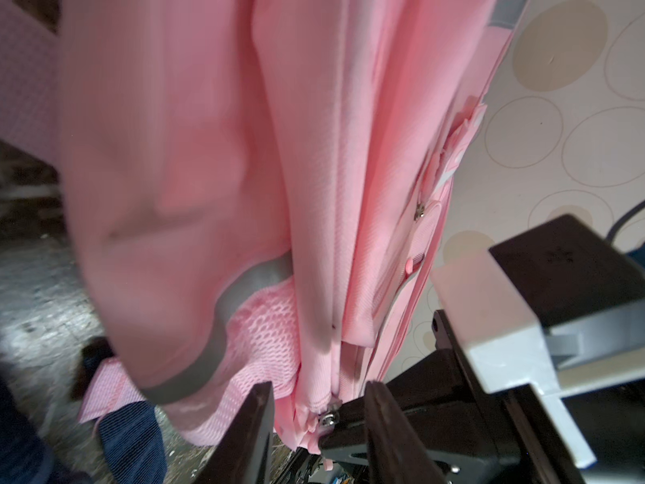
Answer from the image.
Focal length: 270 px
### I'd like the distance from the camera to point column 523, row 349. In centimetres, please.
7.6 centimetres or so.

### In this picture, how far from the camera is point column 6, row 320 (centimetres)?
That's 8.1 centimetres.

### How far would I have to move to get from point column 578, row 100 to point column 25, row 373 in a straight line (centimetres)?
It comes to 62.4 centimetres.

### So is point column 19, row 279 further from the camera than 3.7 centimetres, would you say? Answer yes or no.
Yes.

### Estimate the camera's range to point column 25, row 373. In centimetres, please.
Close to 8.9 centimetres.

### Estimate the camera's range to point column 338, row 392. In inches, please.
Point column 338, row 392 sits about 5.8 inches away.

